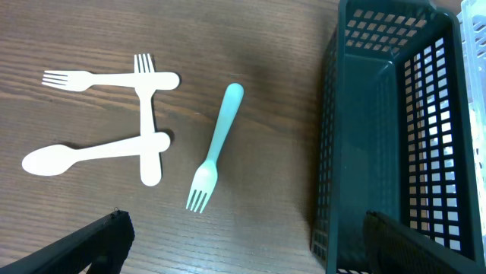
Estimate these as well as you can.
1. If the black basket located at (x=397, y=164) is the target, which direction of camera turn would worsen the aim, right or left?
left
2. Pulling the black basket located at (x=397, y=164) to centre it in the picture: is the leading edge its right or left side?
left
3. If this image were rotated 180 degrees, which side of the gripper would the white spoon located at (x=51, y=160) be on, right or left?
right
